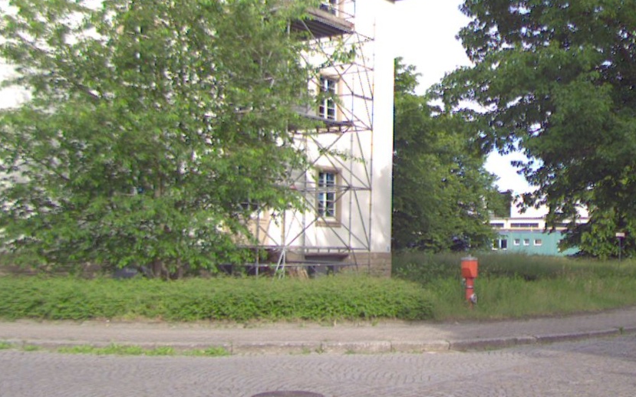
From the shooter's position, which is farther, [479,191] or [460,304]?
[479,191]

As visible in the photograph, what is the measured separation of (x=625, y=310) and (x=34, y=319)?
12487 millimetres

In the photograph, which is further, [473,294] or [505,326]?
[473,294]

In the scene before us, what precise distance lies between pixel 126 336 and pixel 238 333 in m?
1.71

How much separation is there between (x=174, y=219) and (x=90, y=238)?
3.57 m

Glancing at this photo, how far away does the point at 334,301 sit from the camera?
13.9m

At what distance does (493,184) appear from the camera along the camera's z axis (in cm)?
6508

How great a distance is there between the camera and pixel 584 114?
22.0m

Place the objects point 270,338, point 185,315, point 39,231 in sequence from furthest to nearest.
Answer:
point 39,231 → point 185,315 → point 270,338

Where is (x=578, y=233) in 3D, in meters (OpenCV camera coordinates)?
(20.27, 2.57, 57.17)

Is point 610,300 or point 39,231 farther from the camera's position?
point 610,300

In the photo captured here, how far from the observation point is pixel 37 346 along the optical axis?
1211 centimetres

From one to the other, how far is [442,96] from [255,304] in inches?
637

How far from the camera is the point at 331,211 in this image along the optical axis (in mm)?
27663

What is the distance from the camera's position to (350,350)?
38.7 ft

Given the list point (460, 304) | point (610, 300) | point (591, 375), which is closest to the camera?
point (591, 375)

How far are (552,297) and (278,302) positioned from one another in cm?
663

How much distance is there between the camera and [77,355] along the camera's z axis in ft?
37.3

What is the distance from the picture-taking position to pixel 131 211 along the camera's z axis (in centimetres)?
1594

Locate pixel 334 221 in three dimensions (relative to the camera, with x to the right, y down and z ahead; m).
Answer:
(0.68, 0.88, 29.79)

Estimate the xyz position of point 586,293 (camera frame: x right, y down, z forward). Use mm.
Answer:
(6786, 2293, 18433)

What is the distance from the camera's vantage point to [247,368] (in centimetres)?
960

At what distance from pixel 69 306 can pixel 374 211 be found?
18.9m
